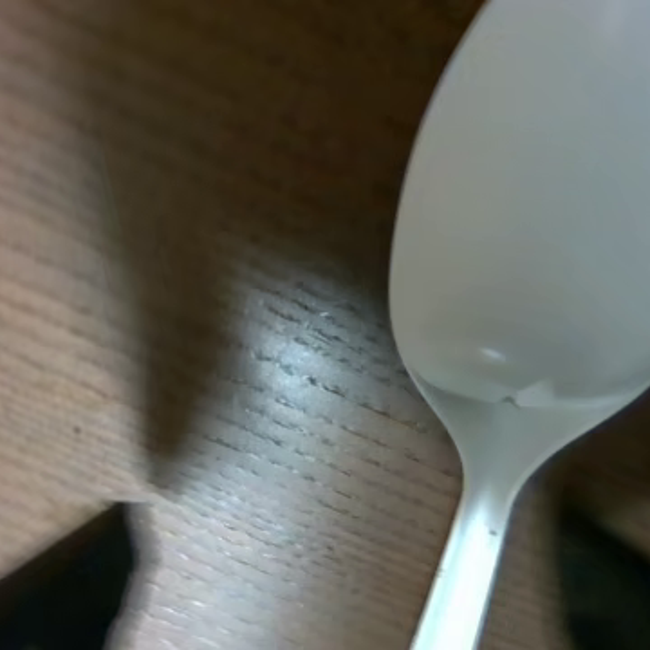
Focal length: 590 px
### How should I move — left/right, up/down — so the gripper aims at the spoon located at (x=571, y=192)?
0.029 metres right, 0.056 metres up

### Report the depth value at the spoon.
0.069 metres

